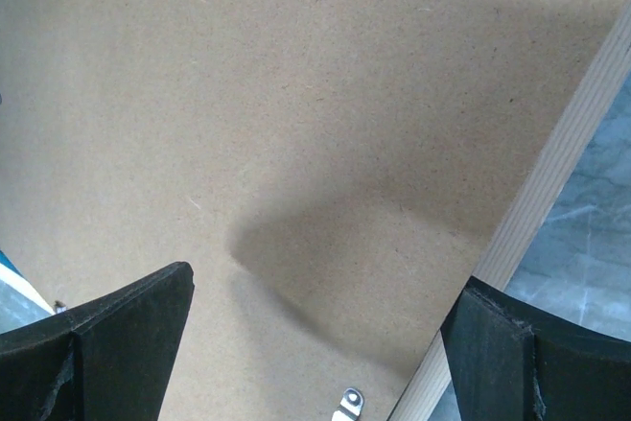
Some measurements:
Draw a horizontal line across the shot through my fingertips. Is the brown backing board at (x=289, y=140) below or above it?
above
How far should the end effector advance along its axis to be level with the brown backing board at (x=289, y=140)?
36 millimeters
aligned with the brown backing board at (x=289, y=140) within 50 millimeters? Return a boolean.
true
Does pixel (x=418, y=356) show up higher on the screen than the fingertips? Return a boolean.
false
